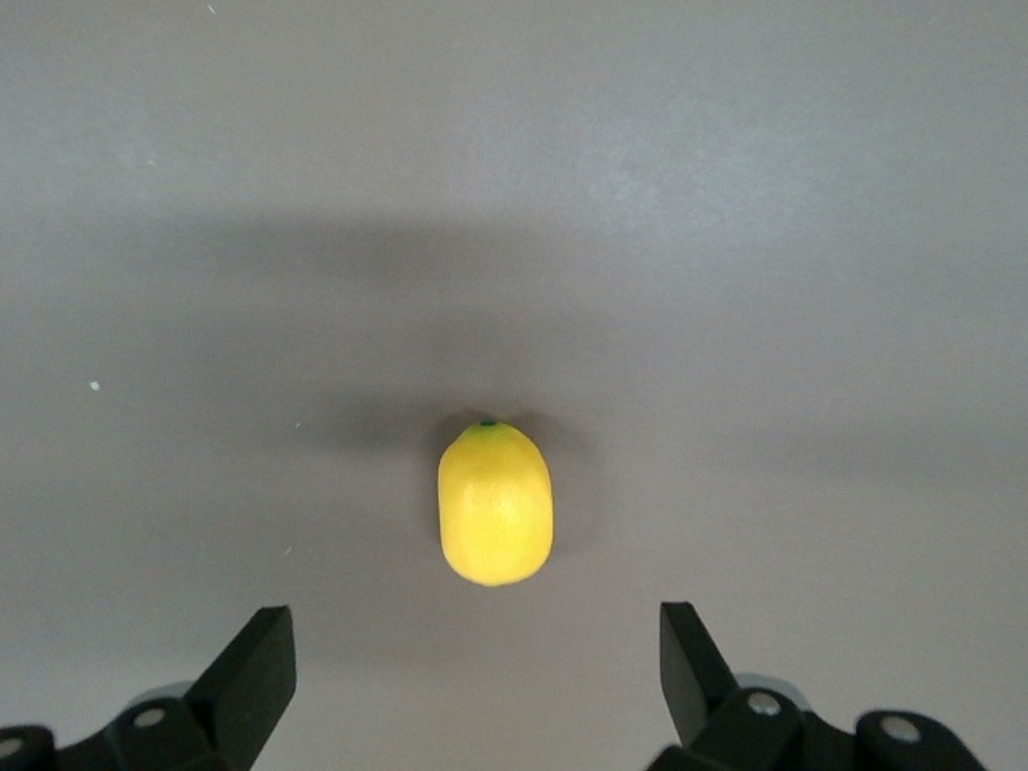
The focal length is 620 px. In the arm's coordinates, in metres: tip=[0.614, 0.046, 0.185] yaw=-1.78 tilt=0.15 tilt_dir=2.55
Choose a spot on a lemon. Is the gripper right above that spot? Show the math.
Lemon: at (493, 477)
Going straight down, the gripper lands at: (513, 410)
Gap right in the picture ≈ -0.008 m
Gap up in the picture ≈ -0.020 m
Picture right, in the arm's axes = (cos(yaw), sin(yaw)) = (cos(-1.78), sin(-1.78)) = (-0.208, -0.978)
Picture up, in the arm's axes = (-sin(yaw), cos(yaw)) = (0.978, -0.208)
Move = gap right × picture right + gap up × picture up = -0.008 × (-0.208, -0.978) + (-0.020) × (0.978, -0.208) = (-0.018, 0.012) m
New position = tip + move = (0.614, 0.046) + (-0.018, 0.012) = (0.596, 0.058) m
Length of the move = √((-0.018)² + 0.012²) = 0.022 m
Lined up (within 0.02 m)? 0.022 ≥ 0.02, so no
